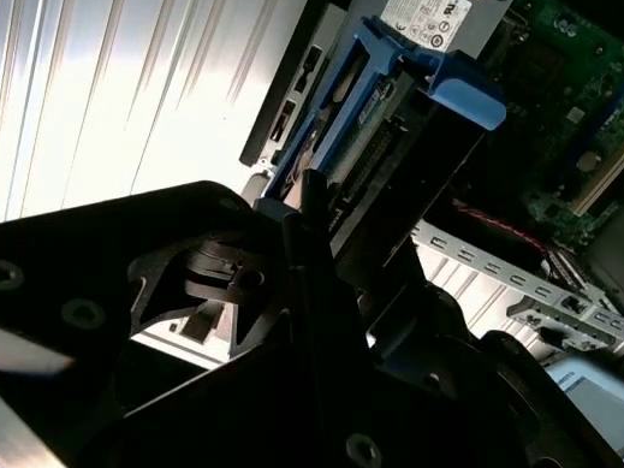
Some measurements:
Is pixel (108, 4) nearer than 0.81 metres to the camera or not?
yes

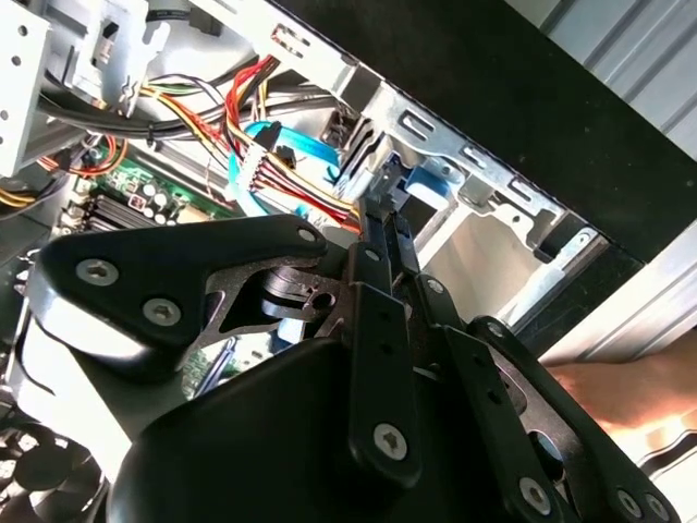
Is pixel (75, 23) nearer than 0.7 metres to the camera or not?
yes

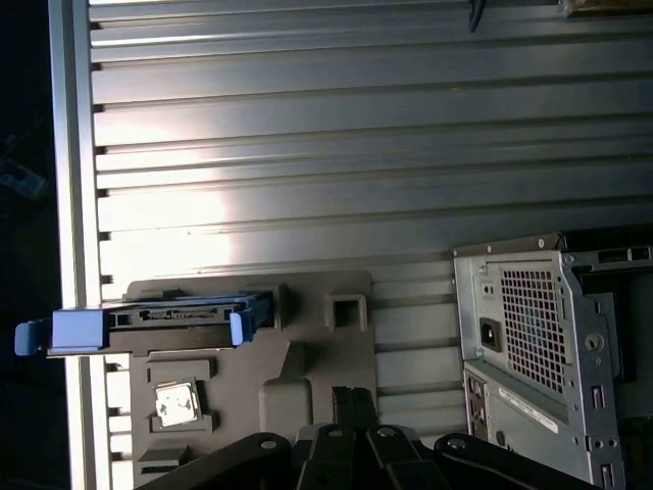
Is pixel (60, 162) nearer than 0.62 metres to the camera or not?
yes

